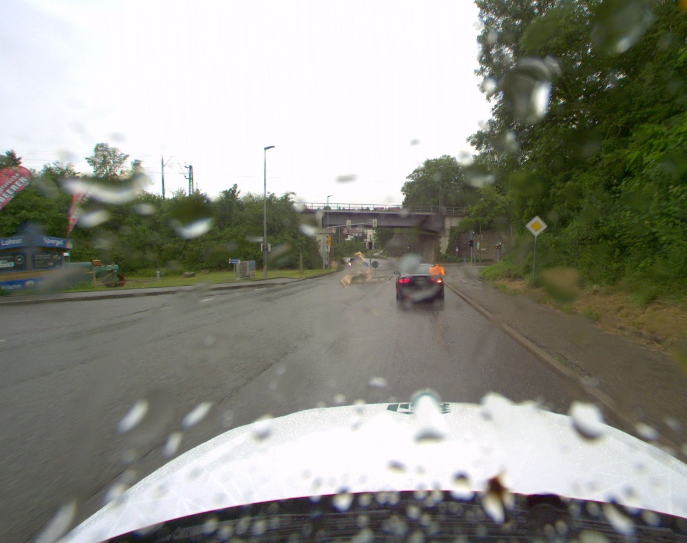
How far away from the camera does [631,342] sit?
19.7 ft

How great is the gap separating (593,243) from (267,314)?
32.1ft

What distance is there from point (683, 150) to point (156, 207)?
5188 centimetres

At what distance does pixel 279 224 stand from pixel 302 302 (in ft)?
119

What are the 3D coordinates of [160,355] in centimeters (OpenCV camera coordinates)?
(-287, 133, 695)

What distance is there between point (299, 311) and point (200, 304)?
511 cm

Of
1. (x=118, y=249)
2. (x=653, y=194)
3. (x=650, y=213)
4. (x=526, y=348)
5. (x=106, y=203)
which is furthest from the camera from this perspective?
(x=106, y=203)

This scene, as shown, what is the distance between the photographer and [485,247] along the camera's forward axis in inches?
2259

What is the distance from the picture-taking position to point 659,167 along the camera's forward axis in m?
7.42

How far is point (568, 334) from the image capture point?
261 inches

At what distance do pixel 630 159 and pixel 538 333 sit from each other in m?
6.67

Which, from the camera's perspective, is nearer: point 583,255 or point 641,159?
point 641,159

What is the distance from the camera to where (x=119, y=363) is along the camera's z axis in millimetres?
6676

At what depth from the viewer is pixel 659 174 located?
7446mm

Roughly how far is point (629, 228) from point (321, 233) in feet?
179

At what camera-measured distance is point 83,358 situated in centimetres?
714

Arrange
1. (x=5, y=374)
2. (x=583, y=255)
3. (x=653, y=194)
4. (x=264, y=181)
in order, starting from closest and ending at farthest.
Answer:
(x=5, y=374)
(x=653, y=194)
(x=583, y=255)
(x=264, y=181)

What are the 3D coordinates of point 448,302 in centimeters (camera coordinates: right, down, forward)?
(378, 108, 1313)

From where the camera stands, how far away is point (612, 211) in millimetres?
9534

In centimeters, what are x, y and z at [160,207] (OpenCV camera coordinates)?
(-2300, -837, 5512)

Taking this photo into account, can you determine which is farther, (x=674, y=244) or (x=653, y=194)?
(x=653, y=194)

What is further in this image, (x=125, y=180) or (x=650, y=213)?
(x=125, y=180)

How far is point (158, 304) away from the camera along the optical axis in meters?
16.0
